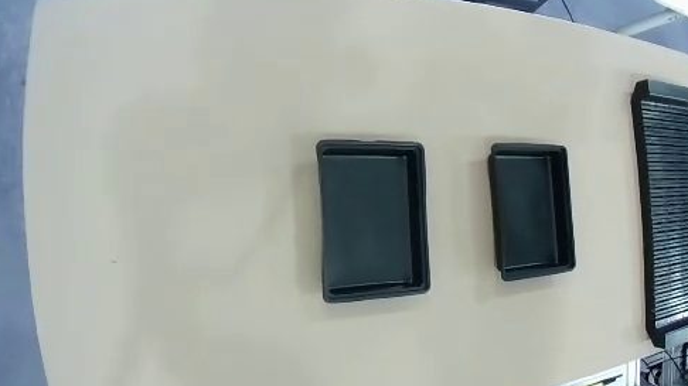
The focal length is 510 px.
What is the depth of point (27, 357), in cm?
112.8
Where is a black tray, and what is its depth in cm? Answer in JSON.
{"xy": [371, 181], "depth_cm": 63.0}
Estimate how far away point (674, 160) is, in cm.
85.3
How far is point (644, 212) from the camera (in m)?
0.841
